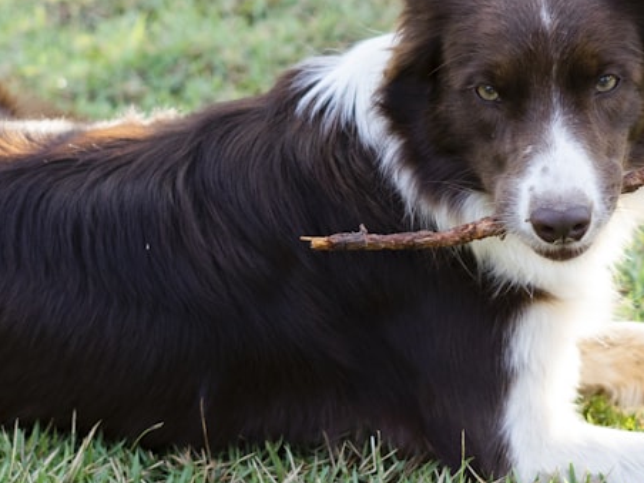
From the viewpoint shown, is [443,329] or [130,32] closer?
[443,329]

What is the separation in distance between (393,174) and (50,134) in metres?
1.09

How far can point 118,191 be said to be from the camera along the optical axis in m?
3.51

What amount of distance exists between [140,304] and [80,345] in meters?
0.20

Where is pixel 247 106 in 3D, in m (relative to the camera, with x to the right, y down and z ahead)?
(-0.21, -0.38, 3.59)

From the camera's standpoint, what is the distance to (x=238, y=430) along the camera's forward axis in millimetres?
3643

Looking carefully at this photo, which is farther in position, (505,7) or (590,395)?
(590,395)

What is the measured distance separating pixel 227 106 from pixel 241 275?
1.63ft

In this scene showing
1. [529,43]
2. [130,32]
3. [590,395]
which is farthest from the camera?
[130,32]

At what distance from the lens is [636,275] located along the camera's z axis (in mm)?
4410

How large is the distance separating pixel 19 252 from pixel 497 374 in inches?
52.6

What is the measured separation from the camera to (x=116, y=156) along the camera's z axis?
11.8ft

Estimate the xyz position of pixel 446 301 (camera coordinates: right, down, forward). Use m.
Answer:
(0.33, 0.16, 3.41)

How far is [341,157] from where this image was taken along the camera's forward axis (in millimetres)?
3388

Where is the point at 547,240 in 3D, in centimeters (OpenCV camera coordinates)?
(53, 0, 302)

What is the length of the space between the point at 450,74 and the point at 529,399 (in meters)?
0.88

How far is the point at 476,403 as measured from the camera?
339cm

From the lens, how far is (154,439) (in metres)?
3.67

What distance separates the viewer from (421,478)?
3485mm

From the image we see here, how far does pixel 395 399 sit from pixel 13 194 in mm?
1196

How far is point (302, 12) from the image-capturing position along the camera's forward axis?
6155 millimetres

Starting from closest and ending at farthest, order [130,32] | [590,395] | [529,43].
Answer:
[529,43]
[590,395]
[130,32]
